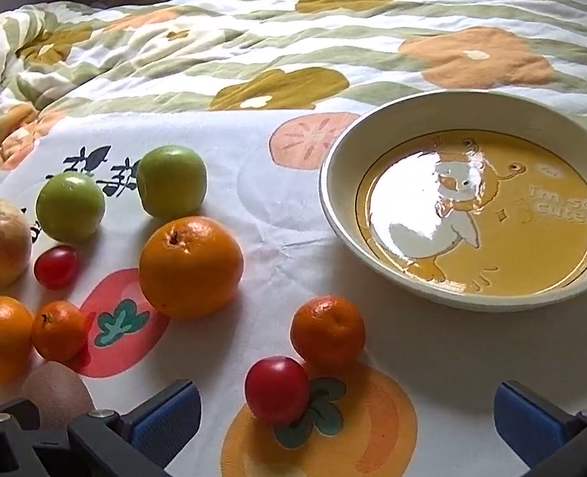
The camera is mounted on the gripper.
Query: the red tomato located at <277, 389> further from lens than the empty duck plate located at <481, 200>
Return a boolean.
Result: false
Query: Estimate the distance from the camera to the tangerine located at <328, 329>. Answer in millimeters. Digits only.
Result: 222
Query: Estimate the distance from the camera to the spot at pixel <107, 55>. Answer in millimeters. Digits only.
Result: 1102
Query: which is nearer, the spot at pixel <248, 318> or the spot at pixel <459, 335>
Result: spot at pixel <459, 335>
